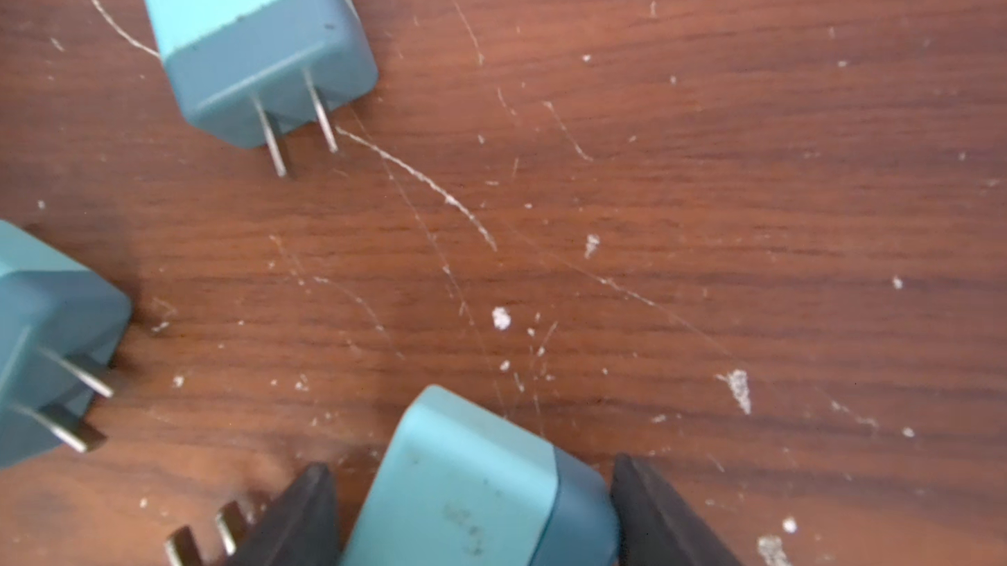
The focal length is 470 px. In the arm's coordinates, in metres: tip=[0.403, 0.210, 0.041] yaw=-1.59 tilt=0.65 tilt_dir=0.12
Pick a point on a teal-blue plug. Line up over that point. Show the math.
Teal-blue plug: pixel (471, 526)
Spot straight below the gripper: (462, 490)
Error right in the picture ≈ 0.003 m
Error up in the picture ≈ 0.000 m
Picture right, in the arm's axes = (cos(yaw), sin(yaw)) = (cos(-1.59), sin(-1.59)) = (-0.019, -1.000)
Picture up, in the arm's axes = (-sin(yaw), cos(yaw)) = (1.000, -0.019)
Move = error right × picture right + error up × picture up = 0.003 × (-0.019, -1.000) + 0.000 × (1.000, -0.019) = (0.000, -0.003) m
Target = tip + move = (0.403, 0.210) + (0.000, -0.003) = (0.403, 0.207) m
Distance to move = √(0.000² + (-0.003)²) = 0.003 m
Lined up before the move (within 0.02 m)? 0.003 < 0.02, so yes
